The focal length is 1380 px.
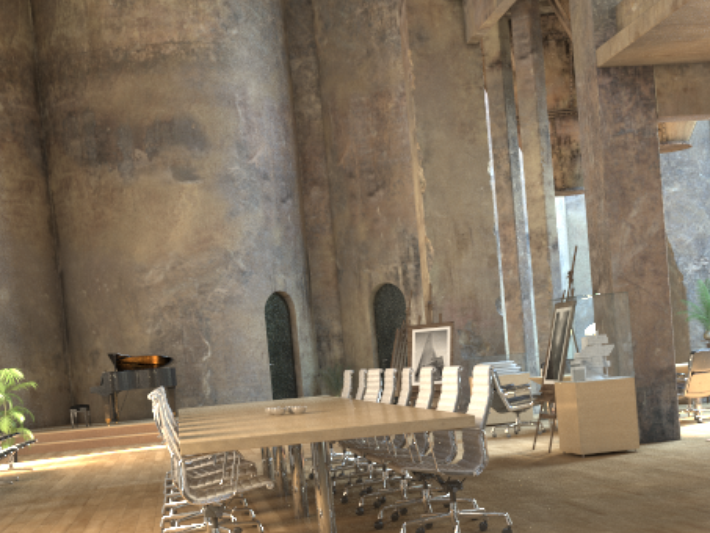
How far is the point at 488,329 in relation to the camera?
21.0m

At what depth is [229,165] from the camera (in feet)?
89.7

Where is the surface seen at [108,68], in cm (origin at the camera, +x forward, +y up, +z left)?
(2724, 368, 462)

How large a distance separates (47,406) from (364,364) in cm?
634

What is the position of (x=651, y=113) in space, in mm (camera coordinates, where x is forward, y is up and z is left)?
(14253, 1553, -3038)

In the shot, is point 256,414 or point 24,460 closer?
point 256,414

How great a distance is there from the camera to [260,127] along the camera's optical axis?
91.6 feet

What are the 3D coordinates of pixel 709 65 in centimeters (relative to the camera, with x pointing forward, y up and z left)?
(1437, 206, -366)

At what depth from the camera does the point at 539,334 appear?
2031 centimetres

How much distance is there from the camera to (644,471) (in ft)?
36.5

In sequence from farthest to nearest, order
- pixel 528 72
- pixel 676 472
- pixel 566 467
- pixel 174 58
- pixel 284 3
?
pixel 284 3
pixel 174 58
pixel 528 72
pixel 566 467
pixel 676 472

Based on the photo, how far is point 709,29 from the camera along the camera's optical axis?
12.8 metres

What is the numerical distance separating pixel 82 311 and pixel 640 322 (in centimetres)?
1586

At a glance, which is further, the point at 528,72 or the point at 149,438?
the point at 149,438

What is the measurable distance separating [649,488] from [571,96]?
13.9 m

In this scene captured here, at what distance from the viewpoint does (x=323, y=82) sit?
96.1 ft

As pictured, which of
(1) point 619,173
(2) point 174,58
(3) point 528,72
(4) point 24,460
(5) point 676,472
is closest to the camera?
(5) point 676,472

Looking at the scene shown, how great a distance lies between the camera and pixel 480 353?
20.9 meters

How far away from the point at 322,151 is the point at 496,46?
304 inches

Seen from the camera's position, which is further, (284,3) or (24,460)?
(284,3)

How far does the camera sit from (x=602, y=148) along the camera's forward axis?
14157mm

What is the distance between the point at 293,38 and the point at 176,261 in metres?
5.70

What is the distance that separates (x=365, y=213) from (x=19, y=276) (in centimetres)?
687
